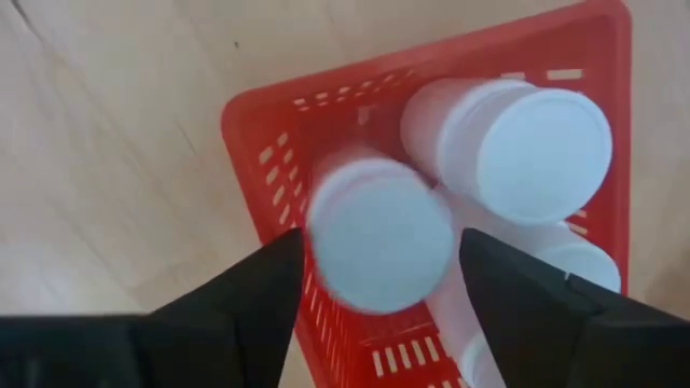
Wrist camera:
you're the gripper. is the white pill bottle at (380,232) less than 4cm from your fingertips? Yes
